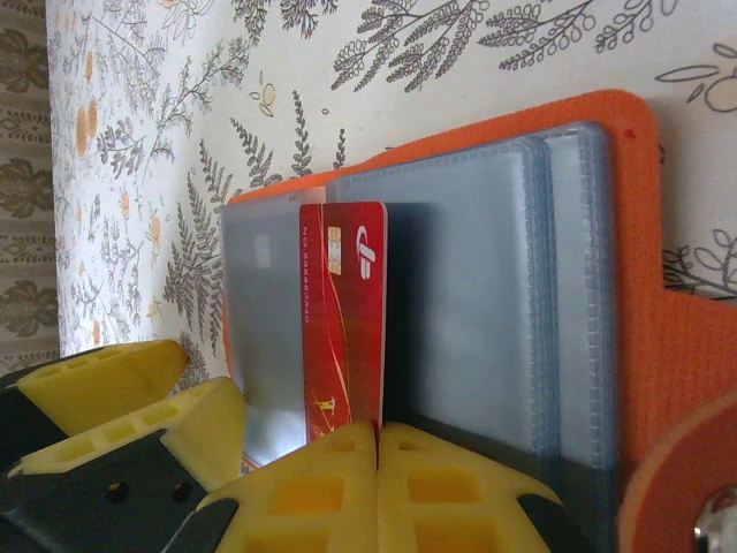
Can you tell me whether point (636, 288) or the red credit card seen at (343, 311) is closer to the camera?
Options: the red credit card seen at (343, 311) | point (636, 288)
point (636, 288)
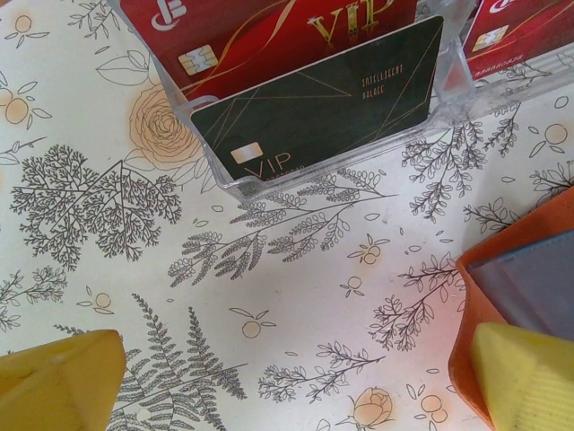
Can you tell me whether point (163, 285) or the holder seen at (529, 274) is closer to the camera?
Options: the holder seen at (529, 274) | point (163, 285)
the holder seen at (529, 274)
